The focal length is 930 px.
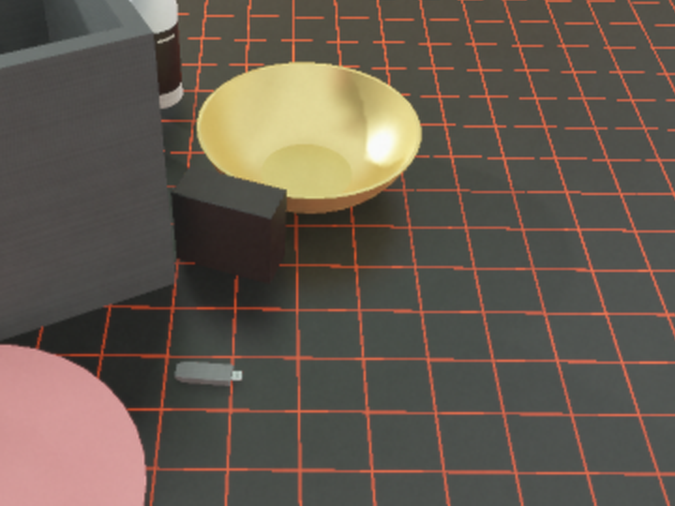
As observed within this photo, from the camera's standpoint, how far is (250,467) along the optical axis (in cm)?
60.2

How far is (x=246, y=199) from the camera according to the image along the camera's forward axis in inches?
26.97

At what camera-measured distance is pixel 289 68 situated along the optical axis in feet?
2.77

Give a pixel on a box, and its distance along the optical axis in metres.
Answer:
[229, 223], 0.689 metres

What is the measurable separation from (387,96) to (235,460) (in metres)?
0.37

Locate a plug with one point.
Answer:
(207,373)

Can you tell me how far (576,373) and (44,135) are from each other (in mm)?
404

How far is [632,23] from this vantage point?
103.8cm

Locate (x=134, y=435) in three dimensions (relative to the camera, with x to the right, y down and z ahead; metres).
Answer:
(-0.133, 0.119, 0.595)

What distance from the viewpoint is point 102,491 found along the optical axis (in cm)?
56.8

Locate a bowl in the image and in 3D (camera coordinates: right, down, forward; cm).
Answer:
[310, 133], at (-2.5, -10.9, 85.1)

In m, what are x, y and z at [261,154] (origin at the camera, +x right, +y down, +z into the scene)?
(-0.068, -0.088, 0.828)

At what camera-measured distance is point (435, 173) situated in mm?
832

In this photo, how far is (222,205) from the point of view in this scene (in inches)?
26.74

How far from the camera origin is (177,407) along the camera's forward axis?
0.63 metres
